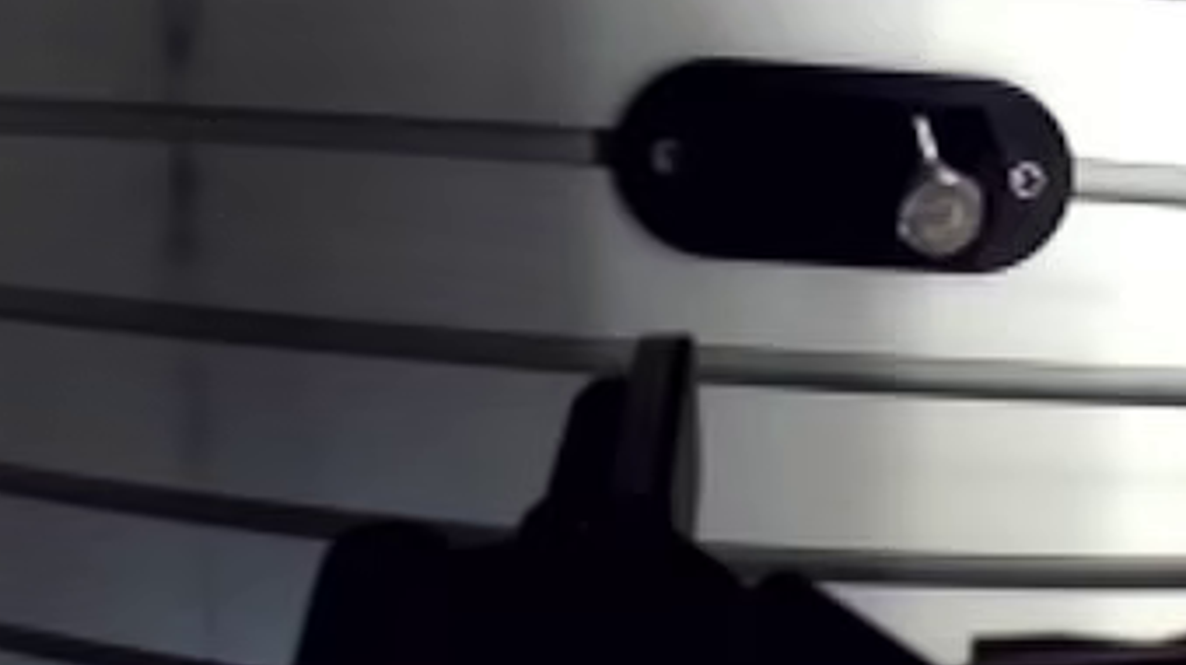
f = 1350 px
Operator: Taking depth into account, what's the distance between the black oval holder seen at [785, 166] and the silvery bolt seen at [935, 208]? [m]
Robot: 0.049 m
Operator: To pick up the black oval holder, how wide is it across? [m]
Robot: 0.044 m
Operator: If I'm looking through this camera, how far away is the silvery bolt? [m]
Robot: 0.263 m
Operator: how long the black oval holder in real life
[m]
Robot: 0.109 m
